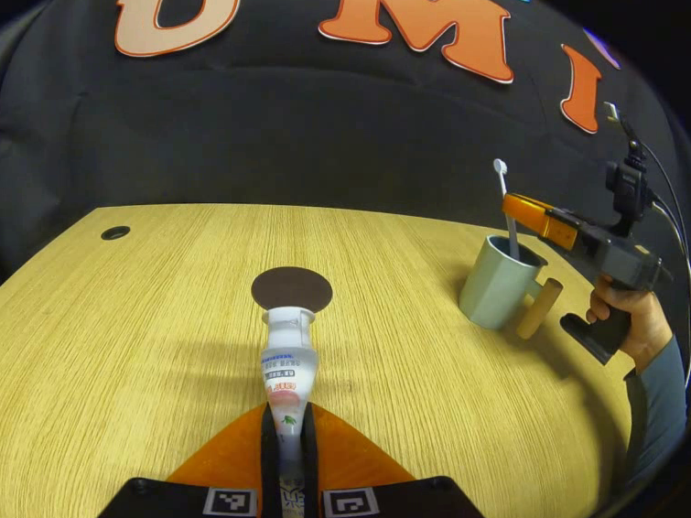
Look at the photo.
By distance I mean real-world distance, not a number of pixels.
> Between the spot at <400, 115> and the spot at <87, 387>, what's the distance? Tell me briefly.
Straight line: 74.8 centimeters.
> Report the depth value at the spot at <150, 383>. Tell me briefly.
Around 19.3 centimeters.
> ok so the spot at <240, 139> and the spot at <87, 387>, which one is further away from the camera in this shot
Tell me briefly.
The spot at <240, 139>, it's more distant.
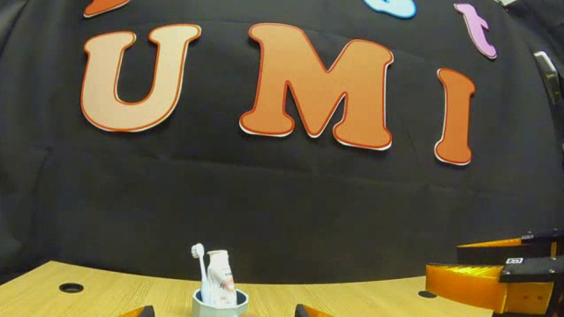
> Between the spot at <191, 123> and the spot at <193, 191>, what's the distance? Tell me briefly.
Straight line: 18.2 centimeters.
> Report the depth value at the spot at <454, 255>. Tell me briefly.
Around 76.3 centimeters.
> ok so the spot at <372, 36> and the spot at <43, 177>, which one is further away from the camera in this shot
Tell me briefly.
The spot at <372, 36>, it's more distant.
